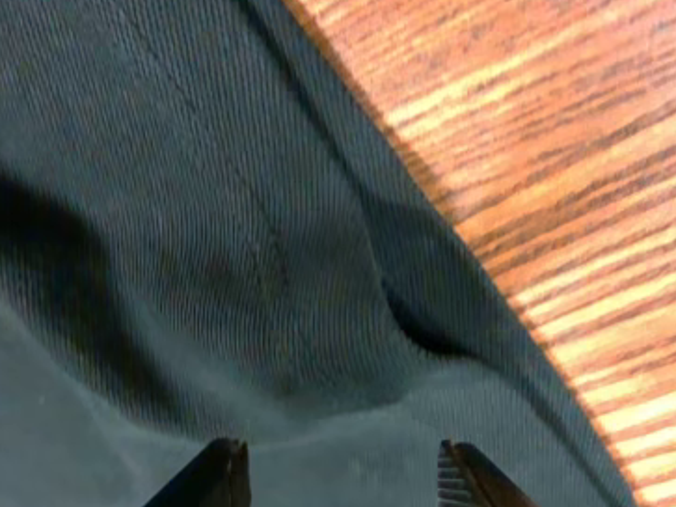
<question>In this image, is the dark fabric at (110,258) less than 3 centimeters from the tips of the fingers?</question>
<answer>No.</answer>
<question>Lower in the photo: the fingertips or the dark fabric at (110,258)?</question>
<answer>The fingertips.</answer>
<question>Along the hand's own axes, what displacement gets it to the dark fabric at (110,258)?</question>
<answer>4.2 centimeters to the left / 2.4 centimeters up / 2.7 centimeters forward.</answer>
